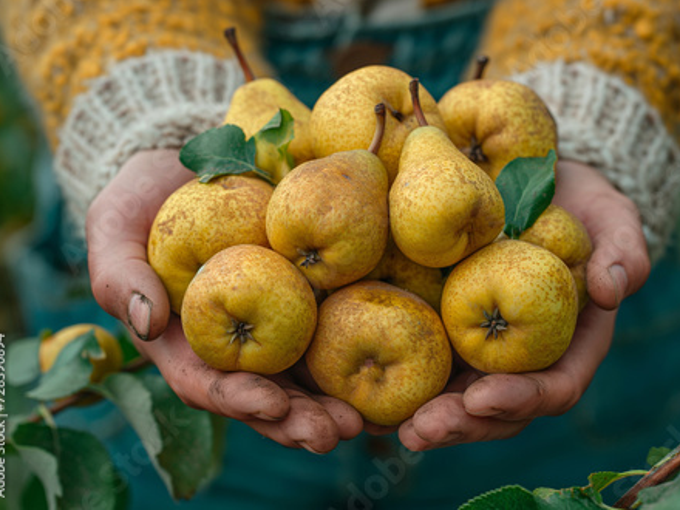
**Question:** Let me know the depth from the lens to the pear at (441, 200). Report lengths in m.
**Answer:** Close to 0.525 meters.

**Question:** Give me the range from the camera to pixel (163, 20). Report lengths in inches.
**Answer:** Approximately 28.4 inches.

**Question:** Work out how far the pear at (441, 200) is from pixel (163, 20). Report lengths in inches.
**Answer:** That's roughly 11.2 inches.

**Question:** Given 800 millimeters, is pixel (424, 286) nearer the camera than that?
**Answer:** Yes.

